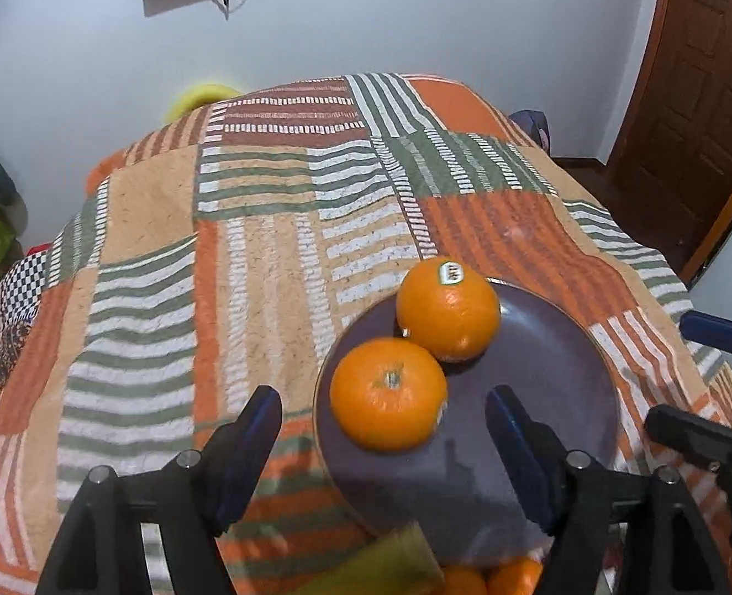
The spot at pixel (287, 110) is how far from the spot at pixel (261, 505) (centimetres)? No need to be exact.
43 cm
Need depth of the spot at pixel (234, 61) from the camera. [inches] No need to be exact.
33 in
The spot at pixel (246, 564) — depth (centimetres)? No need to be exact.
14 cm
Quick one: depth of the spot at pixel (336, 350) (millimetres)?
211 mm
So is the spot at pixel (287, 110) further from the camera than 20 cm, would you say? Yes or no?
yes
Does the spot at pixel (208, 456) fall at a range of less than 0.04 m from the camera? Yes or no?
no
